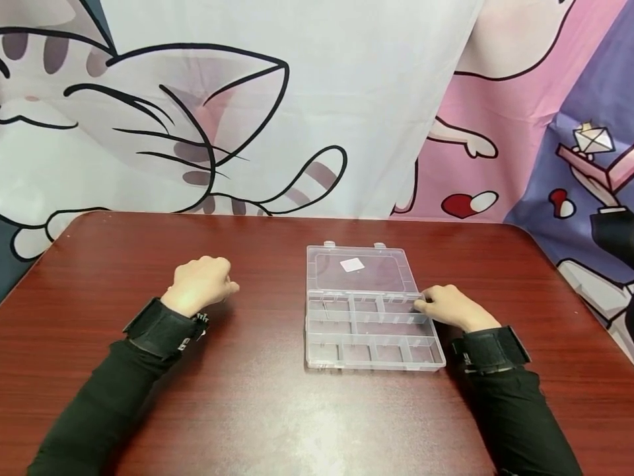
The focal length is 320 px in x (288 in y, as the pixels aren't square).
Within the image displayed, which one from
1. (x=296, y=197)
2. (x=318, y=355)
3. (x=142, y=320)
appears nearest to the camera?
(x=142, y=320)

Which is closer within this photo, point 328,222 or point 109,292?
point 109,292

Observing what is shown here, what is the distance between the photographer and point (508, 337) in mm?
408

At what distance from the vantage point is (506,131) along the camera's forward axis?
1.844 feet

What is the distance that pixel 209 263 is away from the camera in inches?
16.51

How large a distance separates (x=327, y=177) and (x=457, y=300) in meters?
0.341

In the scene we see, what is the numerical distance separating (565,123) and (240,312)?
64.0 cm

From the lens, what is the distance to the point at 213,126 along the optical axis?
54.0 cm

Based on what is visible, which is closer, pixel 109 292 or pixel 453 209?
pixel 109 292

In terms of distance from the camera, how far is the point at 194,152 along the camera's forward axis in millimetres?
578

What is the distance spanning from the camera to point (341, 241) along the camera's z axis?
2.288ft

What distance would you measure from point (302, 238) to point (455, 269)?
12.62 inches

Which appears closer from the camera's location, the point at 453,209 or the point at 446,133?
the point at 446,133

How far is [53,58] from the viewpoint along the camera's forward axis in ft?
1.488

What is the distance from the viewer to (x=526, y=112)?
1.698 ft

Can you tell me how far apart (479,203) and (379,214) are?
215 millimetres

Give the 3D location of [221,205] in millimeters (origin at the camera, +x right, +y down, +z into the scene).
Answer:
(-210, -79, 680)

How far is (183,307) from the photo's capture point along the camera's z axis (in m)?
0.358

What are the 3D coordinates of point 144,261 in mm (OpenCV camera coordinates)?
(-330, 49, 589)

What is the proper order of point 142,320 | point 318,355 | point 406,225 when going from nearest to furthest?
1. point 142,320
2. point 318,355
3. point 406,225

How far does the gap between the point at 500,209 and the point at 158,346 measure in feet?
2.358

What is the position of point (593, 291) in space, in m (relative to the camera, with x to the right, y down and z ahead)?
(0.481, 0.102, 0.573)

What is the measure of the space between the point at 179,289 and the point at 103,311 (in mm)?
212
